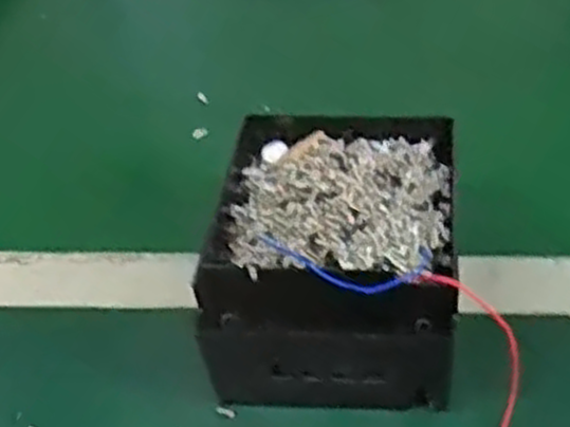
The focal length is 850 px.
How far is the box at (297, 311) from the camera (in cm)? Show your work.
Edge pixels: (324, 116), (324, 407)
True span ≈ 15.1 cm
Apparent span = 407 − 116 = 291 px
Depth = focal length × true span ÷ apparent span = 850 × 15.1 ÷ 291 = 44.1 cm
